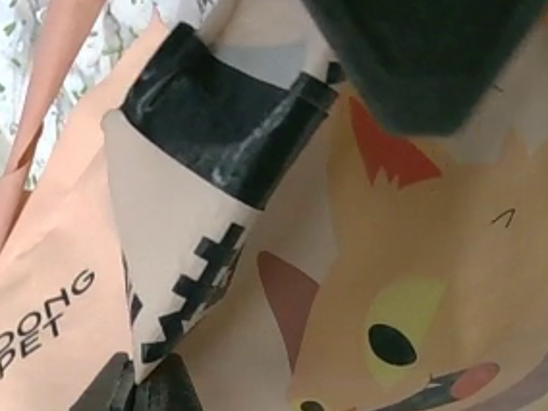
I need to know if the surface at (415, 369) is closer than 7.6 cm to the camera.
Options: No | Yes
No
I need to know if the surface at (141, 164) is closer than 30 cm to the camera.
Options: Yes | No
Yes
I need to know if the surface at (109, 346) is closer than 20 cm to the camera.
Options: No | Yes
Yes
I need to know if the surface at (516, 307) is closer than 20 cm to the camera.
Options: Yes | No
Yes
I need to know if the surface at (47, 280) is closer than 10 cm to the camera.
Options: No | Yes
No
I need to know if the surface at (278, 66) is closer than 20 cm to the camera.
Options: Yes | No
Yes
